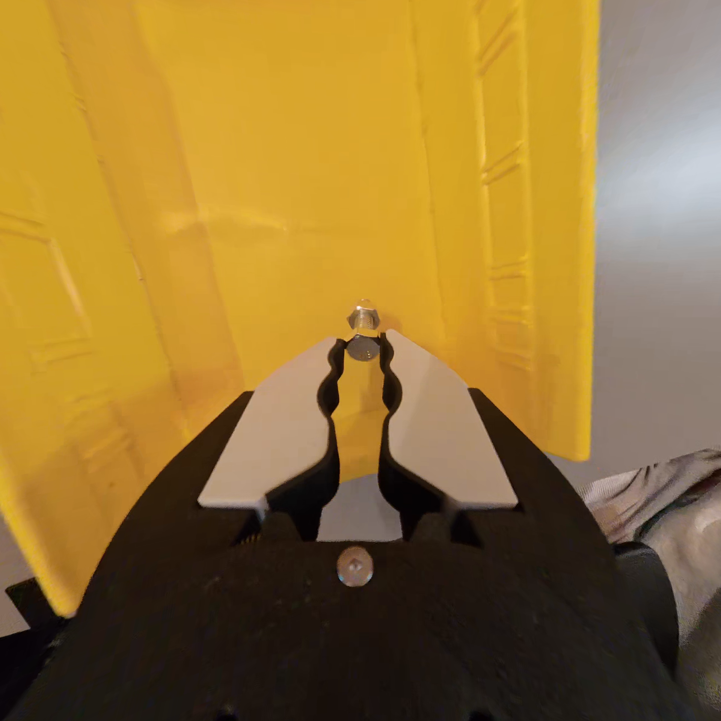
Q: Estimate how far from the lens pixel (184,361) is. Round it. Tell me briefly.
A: Along the camera's viewing axis, pixel (184,361) is 19 centimetres out.
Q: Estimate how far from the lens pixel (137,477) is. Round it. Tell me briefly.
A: Along the camera's viewing axis, pixel (137,477) is 15 centimetres out.
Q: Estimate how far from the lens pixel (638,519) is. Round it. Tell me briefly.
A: Along the camera's viewing axis, pixel (638,519) is 39 centimetres out.
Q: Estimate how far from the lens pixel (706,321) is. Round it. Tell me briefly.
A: Along the camera's viewing axis, pixel (706,321) is 26 centimetres out.
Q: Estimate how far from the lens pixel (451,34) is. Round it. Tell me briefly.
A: Along the camera's viewing axis, pixel (451,34) is 15 centimetres out.
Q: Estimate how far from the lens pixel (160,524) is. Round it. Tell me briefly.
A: Along the camera's viewing axis, pixel (160,524) is 6 centimetres out.
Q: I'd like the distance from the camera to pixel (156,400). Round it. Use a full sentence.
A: As far as I can tell, pixel (156,400) is 17 centimetres from the camera.
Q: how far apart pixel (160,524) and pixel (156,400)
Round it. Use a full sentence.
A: Measured point to point, pixel (160,524) and pixel (156,400) are 13 centimetres apart.
